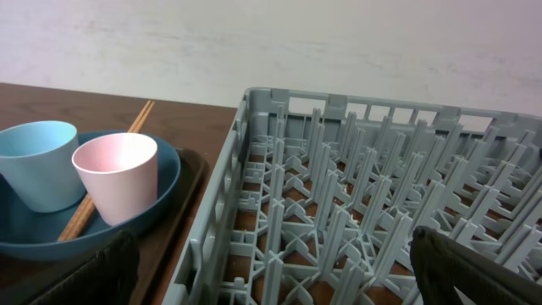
Q1. Measured horizontally, which side edge of the photo is a shorter distance from the light blue cup at pixel (38, 143): left or right? Return JSON.
A1. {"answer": "left"}

Q2. If the blue plate at pixel (30, 229) were slid sideways to the nearer side edge of the photo, which edge would it reach, left or right? Return JSON.
A2. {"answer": "left"}

